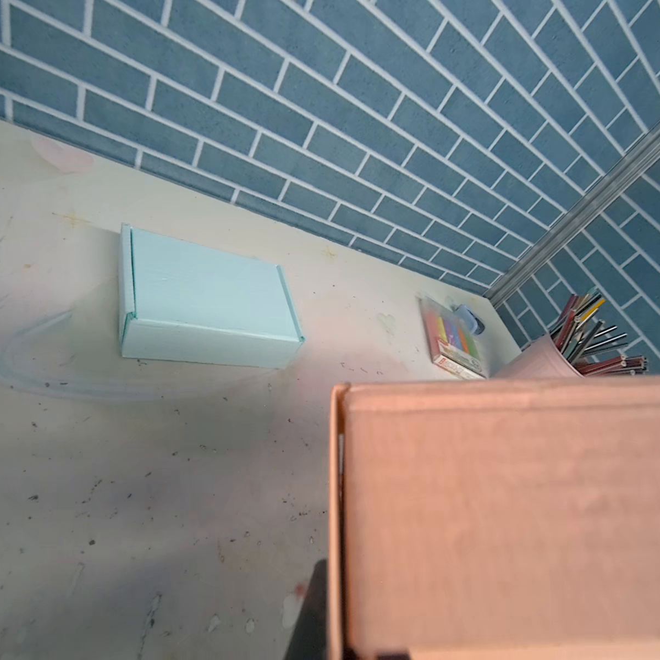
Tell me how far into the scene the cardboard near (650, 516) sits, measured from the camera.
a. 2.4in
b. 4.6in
a
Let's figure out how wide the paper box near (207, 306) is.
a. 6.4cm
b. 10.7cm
b
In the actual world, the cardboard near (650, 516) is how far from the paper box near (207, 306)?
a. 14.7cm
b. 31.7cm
b
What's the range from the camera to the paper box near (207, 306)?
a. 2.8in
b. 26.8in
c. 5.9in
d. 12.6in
d
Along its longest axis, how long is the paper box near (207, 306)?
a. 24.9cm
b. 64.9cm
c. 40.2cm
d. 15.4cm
d
